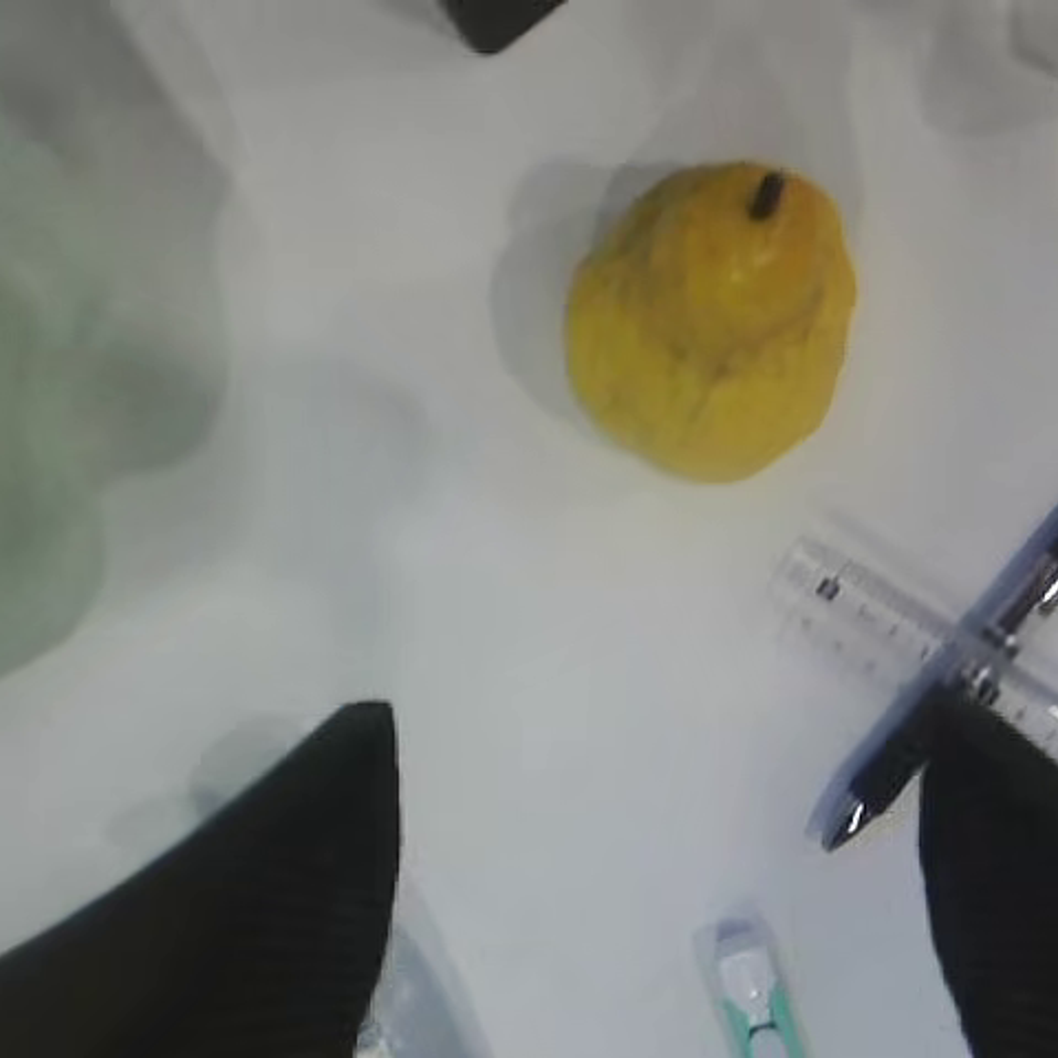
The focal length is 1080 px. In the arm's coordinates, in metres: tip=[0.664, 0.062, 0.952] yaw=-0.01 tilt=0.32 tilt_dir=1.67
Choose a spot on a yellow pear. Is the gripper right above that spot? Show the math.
Yellow pear: at (710, 309)
Spot straight below the gripper: (675, 581)
Offset right in the picture ~ 0.006 m
Offset up in the picture ~ 0.063 m
Picture right, in the arm's axes = (cos(yaw), sin(yaw)) = (cos(-0.01), sin(-0.01)) = (1.000, -0.010)
Picture up, in the arm's axes = (-sin(yaw), cos(yaw)) = (0.010, 1.000)
Move = offset right * picture right + offset up * picture up = 0.006 * (1.000, -0.010) + 0.063 * (0.010, 1.000) = (0.007, 0.063) m
New position = tip + move = (0.664, 0.062) + (0.007, 0.063) = (0.671, 0.125) m
Distance to move = sqrt(0.007**2 + 0.063**2) = 0.063 m
Lined up (within 0.02 m)? 0.063 >= 0.02, so no
